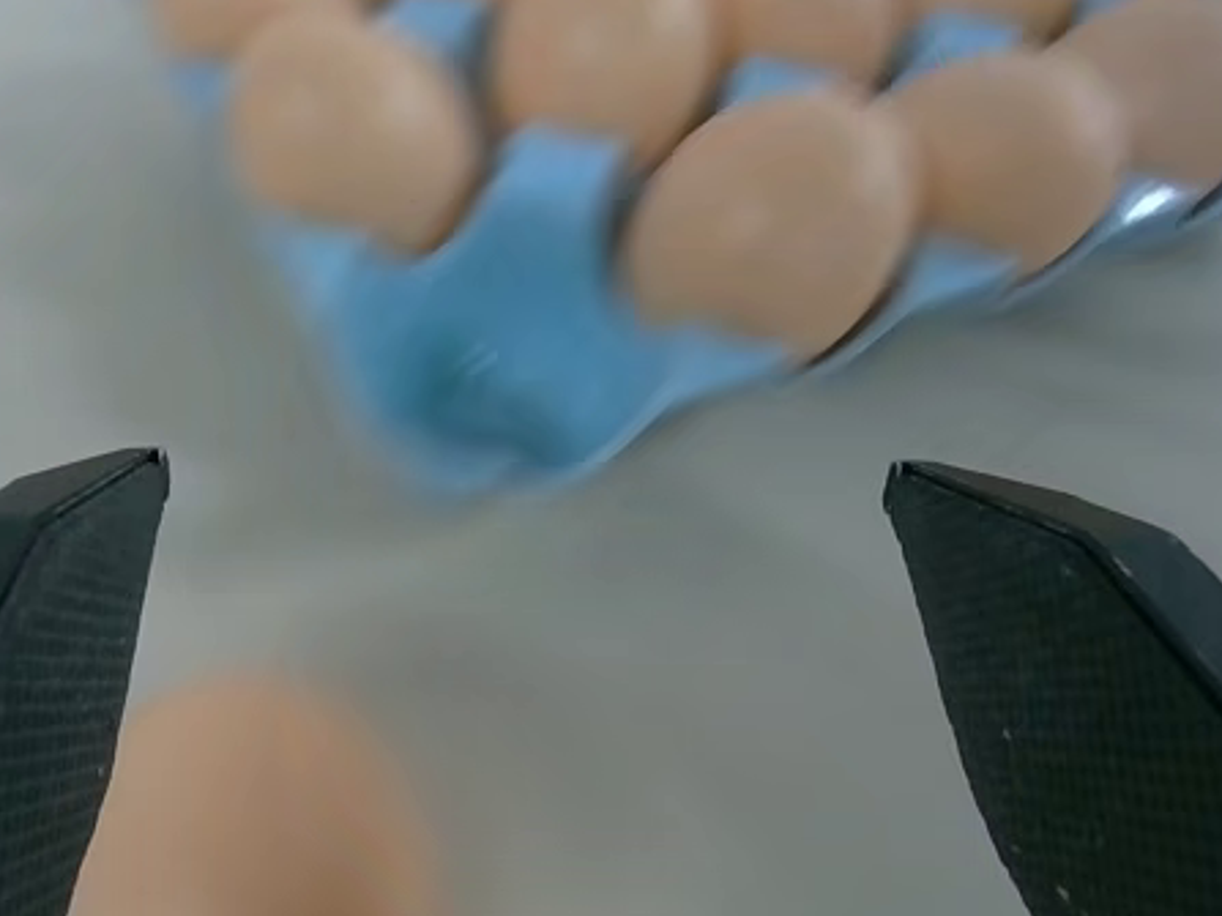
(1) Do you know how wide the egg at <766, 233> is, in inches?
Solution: ~1.5 inches
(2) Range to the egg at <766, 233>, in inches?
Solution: ~5.8 inches
